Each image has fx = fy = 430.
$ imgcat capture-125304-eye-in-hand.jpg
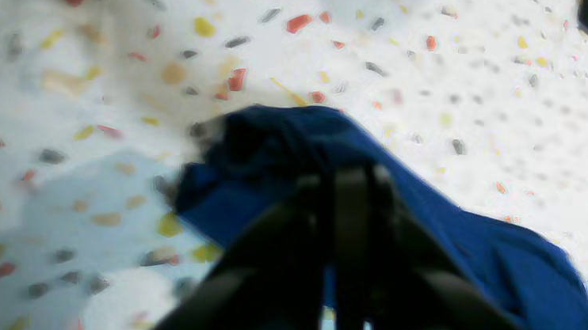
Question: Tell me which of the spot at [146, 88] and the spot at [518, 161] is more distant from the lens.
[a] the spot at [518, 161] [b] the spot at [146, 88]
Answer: a

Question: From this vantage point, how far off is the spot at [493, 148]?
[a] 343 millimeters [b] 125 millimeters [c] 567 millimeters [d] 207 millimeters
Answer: a

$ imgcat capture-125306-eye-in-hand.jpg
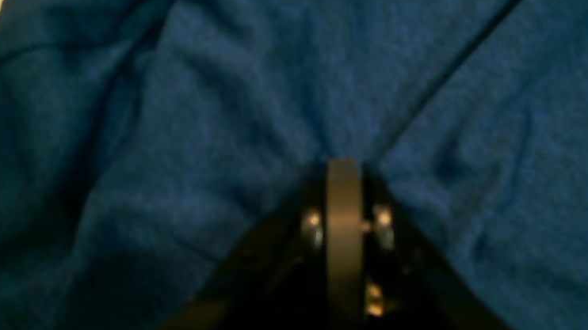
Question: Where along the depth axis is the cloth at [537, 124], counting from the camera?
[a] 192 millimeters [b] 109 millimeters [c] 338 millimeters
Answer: b

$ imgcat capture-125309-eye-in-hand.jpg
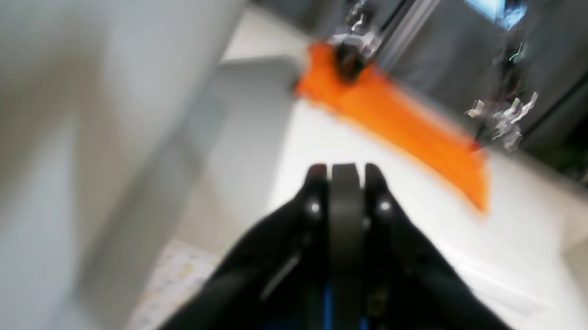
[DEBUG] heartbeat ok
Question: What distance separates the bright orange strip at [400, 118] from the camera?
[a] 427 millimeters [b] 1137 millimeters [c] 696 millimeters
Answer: b

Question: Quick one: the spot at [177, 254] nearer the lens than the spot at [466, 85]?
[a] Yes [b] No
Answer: a

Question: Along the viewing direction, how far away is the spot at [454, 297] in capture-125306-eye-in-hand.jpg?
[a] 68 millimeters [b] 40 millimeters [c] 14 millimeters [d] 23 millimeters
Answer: a

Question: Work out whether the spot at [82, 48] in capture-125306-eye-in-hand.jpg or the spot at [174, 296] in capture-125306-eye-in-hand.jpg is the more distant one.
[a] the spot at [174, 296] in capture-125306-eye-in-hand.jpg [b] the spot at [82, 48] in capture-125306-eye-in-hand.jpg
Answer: b

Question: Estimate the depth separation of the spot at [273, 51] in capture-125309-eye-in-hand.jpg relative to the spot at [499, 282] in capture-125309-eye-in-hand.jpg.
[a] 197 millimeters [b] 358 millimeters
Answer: b

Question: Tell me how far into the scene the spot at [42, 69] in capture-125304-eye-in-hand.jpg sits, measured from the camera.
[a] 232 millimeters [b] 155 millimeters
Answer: a

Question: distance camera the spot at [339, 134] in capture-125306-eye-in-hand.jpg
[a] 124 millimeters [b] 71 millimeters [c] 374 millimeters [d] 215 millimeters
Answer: a

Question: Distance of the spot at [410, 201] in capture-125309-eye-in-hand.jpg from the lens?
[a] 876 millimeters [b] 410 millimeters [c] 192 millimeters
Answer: a

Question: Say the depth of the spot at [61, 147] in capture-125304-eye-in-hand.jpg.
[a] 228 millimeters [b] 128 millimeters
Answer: a

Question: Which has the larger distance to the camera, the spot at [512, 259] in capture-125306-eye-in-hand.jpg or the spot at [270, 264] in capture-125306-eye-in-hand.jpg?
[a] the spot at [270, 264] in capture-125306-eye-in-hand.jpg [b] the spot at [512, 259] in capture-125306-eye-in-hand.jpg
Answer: b

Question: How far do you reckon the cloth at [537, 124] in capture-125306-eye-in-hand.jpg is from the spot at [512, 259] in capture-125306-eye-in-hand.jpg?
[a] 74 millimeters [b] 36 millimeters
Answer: b

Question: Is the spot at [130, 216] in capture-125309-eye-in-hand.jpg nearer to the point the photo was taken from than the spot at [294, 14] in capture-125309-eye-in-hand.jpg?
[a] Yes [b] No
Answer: a

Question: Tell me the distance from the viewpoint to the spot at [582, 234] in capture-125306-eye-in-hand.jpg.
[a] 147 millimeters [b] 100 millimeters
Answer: b

